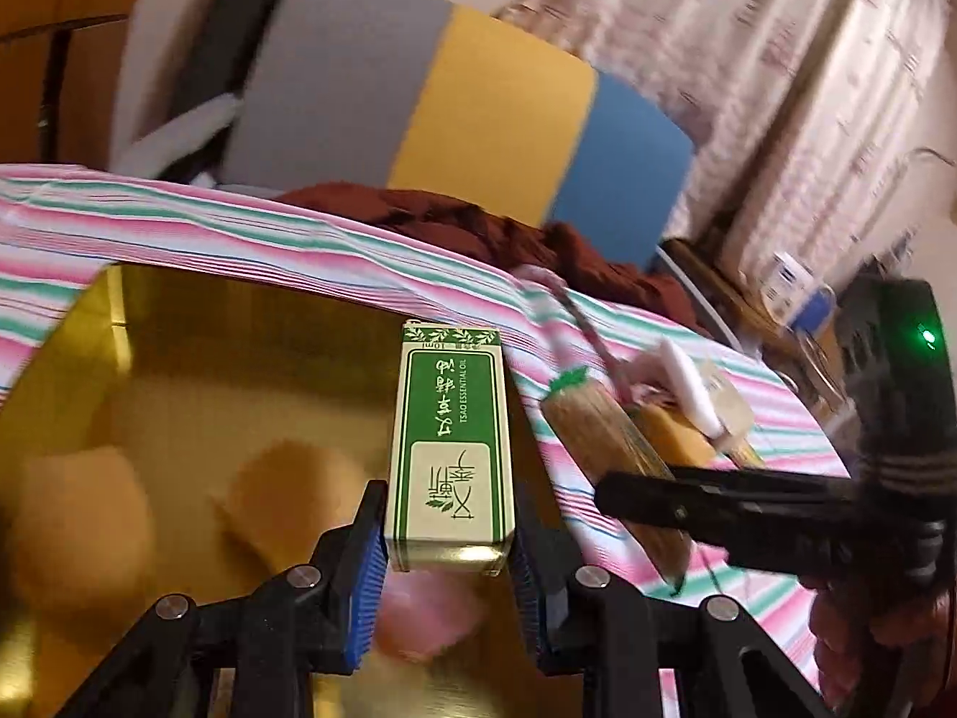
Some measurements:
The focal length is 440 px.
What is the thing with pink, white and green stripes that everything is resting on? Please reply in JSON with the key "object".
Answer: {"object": "striped cloth"}
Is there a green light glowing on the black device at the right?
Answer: Yes, a small green light is glowing on it.
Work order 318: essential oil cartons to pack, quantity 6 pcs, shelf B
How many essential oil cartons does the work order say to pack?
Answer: 6 pcs
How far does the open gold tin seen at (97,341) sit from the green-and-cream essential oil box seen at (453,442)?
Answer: 24.6 cm.
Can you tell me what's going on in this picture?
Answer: A black gripper holds a small printed carton over an open gold-coloured container with a few rounded items inside, on a striped cloth with more objects and a second gripper nearby.
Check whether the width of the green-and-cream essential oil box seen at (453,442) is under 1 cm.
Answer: Nope.
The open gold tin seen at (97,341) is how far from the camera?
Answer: 21.5 cm.
